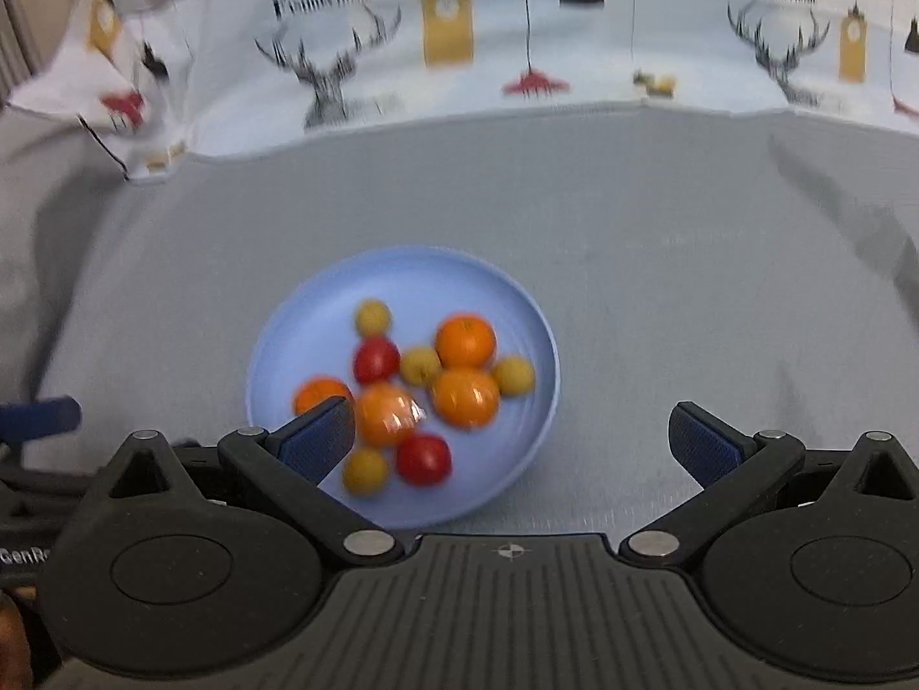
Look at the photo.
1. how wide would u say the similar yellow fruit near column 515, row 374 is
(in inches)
0.9 inches
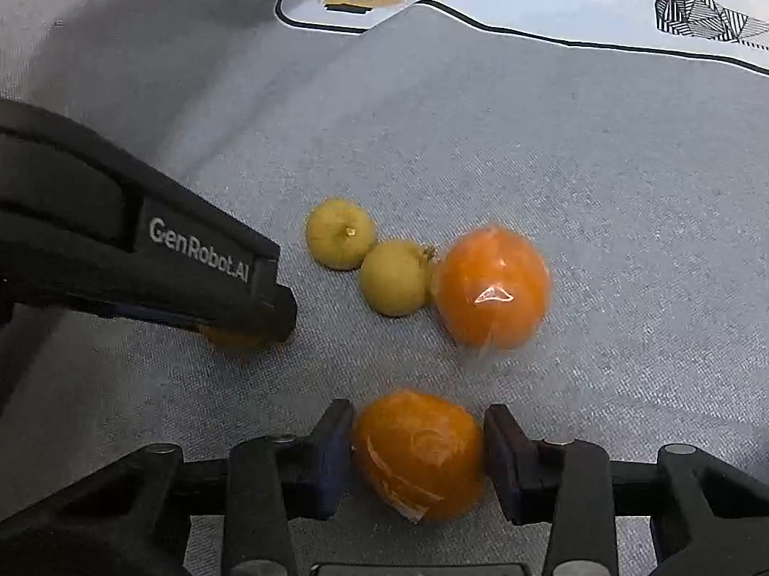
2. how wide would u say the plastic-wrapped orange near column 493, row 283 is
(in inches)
1.5 inches
